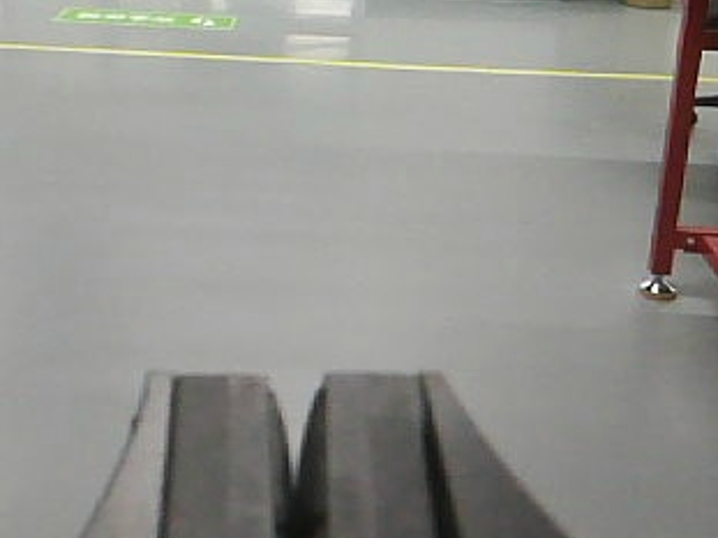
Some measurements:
depth of point (118,86) (meters)	3.7
farthest of point (167,289) and point (248,204)	point (248,204)
point (271,301) distance from point (248,204) (meters)	0.5
which nearer point (153,437) or point (252,333)	point (153,437)
